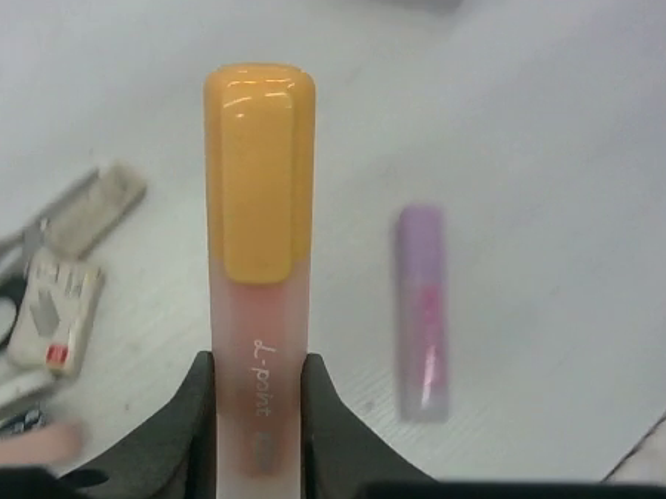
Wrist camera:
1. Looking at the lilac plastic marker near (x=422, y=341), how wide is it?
0.9 in
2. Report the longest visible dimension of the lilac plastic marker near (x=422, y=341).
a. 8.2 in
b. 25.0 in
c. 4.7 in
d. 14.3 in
c
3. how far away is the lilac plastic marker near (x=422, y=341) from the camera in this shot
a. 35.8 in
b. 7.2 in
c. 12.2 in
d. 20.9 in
c
